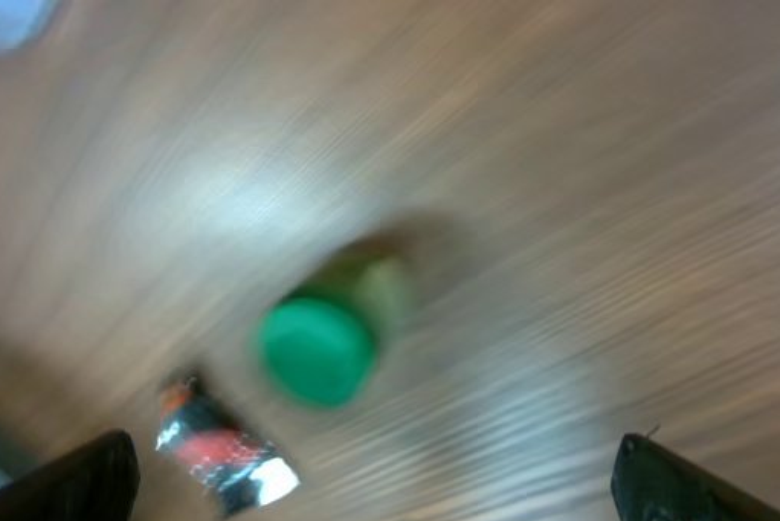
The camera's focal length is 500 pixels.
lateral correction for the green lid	Left by 3.2 cm
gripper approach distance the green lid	14.3 cm
